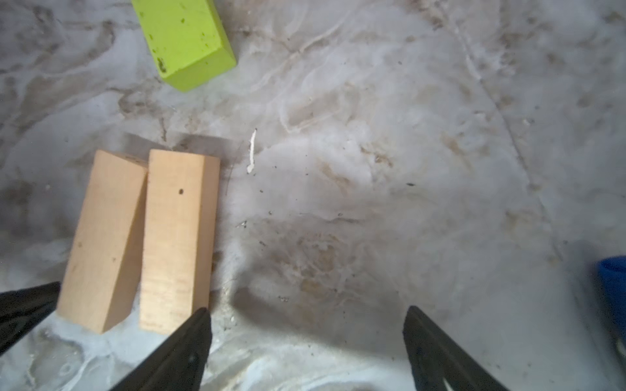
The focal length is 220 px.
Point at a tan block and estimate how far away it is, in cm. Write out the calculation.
Location: (98, 288)
Edge pixels: (88, 328), (132, 157)
Size in the image = √((132 − 88)² + (328 − 157)²) = 177 px
True size ≈ 7.7 cm
Depth = focal length × true size ÷ size in the image = 220 × 7.7 ÷ 177 = 9.6 cm
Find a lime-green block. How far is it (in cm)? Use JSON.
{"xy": [181, 25], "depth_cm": 8.9}
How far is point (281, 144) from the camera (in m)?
0.102
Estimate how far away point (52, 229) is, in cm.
11.6
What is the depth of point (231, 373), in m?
0.110
